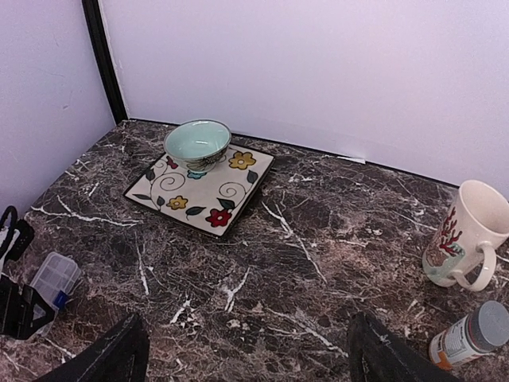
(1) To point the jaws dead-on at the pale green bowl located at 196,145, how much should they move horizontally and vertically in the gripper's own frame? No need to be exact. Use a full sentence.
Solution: In the tool frame, pointing the fingers straight at the pale green bowl located at 196,145 calls for a shift of 10 centimeters left and 5 centimeters down.
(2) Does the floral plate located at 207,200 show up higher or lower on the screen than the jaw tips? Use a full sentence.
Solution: In the photo, the floral plate located at 207,200 appears higher than the jaw tips.
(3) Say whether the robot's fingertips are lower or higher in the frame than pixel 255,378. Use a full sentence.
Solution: In the frame, the robot's fingertips appear higher than pixel 255,378.
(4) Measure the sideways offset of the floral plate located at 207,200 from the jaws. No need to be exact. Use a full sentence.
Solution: The arm's lateral step to align the jaws with the floral plate is 7 centimeters left.
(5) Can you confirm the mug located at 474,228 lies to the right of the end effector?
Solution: yep
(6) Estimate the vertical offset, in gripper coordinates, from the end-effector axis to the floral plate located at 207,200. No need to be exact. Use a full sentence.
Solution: The up/down offset of the floral plate located at 207,200 from the tool axis, in the gripper's frame, is 12 centimeters down.
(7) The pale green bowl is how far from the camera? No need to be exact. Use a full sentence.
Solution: In camera coordinates, the pale green bowl has a depth of 50 centimeters.
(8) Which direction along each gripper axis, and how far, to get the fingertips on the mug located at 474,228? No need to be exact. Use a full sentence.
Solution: Using the gripper's own axes, the move from the fingertips to the mug located at 474,228 is 25 centimeters right, 5 centimeters down and 13 centimeters forward.
